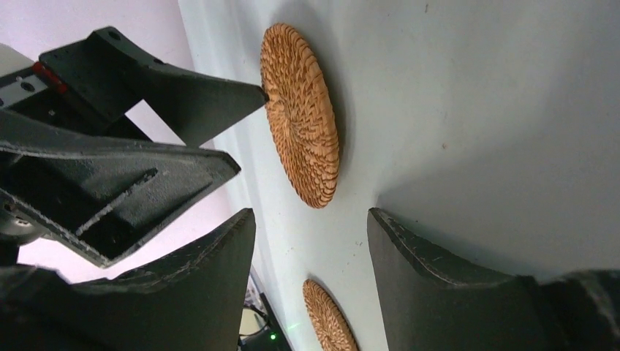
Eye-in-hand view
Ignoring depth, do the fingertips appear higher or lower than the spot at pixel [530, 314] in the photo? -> higher
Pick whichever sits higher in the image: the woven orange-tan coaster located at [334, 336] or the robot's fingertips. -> the robot's fingertips
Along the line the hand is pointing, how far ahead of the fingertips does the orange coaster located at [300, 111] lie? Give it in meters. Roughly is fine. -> 0.05 m
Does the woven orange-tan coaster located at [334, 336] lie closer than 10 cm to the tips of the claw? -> nope
